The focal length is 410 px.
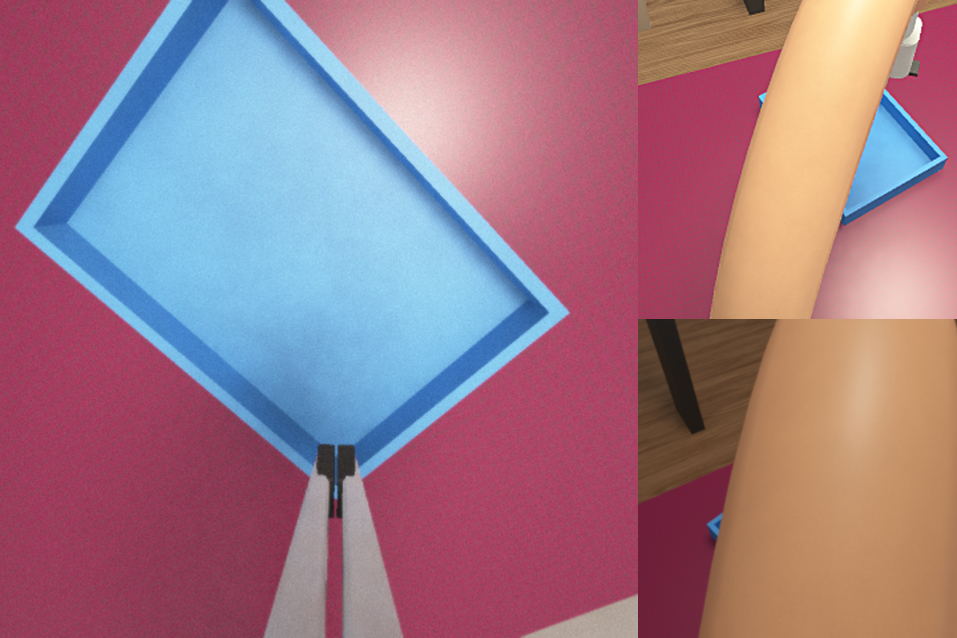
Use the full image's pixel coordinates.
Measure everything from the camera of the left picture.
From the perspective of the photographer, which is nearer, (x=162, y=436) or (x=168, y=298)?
(x=168, y=298)

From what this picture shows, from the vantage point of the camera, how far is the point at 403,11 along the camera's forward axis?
0.230 m

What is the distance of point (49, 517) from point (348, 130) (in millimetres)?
394

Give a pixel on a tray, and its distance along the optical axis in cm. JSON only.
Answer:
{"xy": [284, 236], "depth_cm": 26.9}

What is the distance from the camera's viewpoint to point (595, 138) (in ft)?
0.794

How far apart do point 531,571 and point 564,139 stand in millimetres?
331

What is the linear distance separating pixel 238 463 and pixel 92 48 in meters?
0.295

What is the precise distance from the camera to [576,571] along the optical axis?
13.27 inches

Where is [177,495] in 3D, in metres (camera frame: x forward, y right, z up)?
(0.342, -0.117, -0.145)

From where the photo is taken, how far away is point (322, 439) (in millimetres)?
313

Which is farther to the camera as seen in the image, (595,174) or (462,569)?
(462,569)

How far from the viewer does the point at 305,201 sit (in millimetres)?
262

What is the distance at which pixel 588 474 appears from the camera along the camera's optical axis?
30.9 centimetres

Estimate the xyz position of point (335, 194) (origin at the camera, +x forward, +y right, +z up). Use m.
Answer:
(0.259, 0.010, 0.078)

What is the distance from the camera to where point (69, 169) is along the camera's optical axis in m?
0.236

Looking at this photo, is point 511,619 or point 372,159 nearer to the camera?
point 372,159

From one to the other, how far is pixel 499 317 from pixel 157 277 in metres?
0.232

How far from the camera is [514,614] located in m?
0.355
